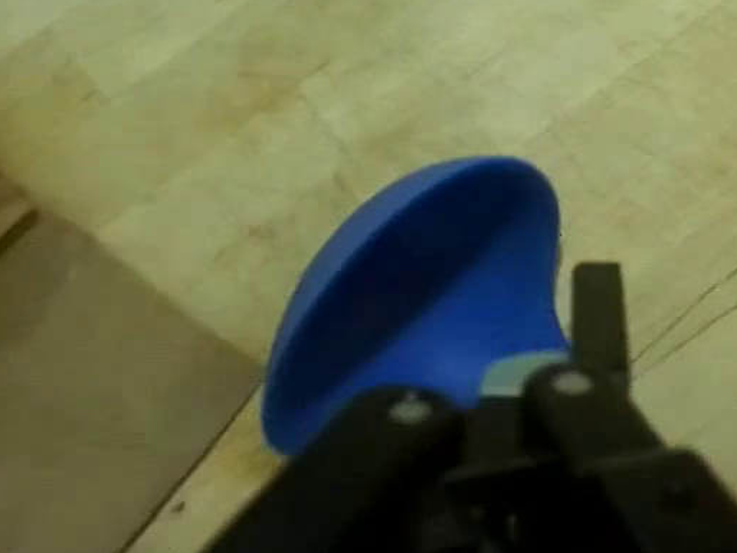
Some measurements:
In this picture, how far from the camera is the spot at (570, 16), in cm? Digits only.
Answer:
26.1
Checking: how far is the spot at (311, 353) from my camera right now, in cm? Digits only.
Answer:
23.5
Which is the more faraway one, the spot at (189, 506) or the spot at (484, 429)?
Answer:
spot at (189, 506)
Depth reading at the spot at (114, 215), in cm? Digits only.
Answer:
28.1
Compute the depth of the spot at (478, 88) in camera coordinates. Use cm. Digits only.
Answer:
26.7
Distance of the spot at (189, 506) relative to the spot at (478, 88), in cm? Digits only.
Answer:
13.4
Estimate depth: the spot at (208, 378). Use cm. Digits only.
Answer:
28.7
